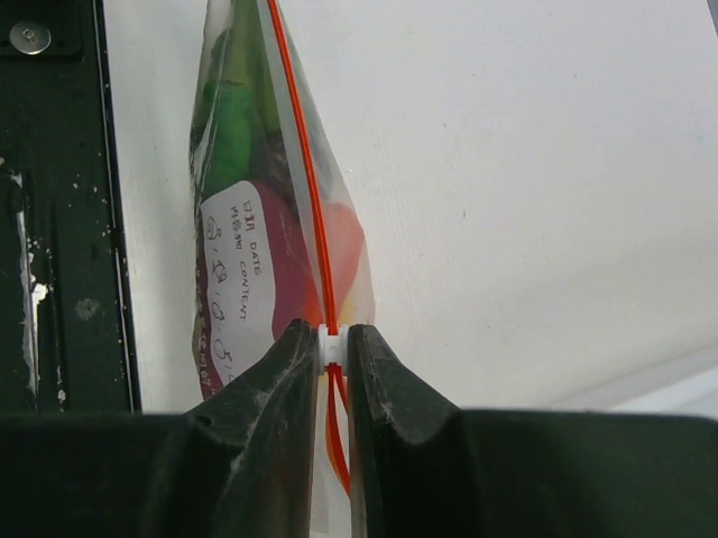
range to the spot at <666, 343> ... 0.50m
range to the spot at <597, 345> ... 0.48m
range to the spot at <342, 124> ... 0.45m
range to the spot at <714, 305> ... 0.52m
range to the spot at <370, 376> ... 0.09m
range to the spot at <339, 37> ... 0.46m
